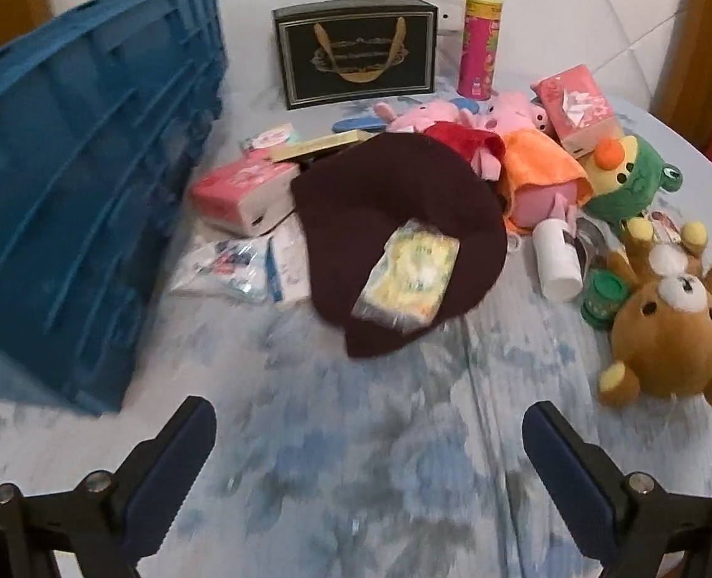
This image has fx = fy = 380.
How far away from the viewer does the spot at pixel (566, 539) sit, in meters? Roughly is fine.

0.22 m

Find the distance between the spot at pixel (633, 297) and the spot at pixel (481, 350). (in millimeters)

157 mm

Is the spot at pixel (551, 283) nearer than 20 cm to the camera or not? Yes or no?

No

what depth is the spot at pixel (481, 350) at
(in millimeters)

328 mm

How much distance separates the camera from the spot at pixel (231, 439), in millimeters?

290 mm

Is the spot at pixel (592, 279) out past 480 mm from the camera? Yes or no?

No

